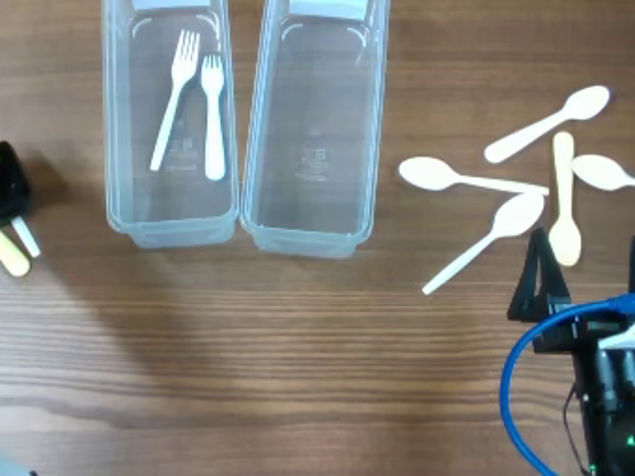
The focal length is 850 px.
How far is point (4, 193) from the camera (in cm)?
83.9
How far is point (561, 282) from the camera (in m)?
0.683
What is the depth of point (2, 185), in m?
0.841
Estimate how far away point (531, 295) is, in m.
0.726
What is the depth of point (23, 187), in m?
0.838
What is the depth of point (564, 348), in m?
0.714
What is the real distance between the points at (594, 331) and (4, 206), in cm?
55.3
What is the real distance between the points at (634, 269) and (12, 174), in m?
0.591
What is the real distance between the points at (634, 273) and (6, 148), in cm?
60.5
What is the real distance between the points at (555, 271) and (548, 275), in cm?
0.9
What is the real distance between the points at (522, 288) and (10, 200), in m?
0.489
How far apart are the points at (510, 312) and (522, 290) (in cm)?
2.1
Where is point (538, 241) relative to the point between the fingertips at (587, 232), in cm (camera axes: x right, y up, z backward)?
-4.9, -0.8, 2.2
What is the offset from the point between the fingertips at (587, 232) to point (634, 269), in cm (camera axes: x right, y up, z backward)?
4.6, -3.3, -1.3
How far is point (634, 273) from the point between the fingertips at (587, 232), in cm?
6.0
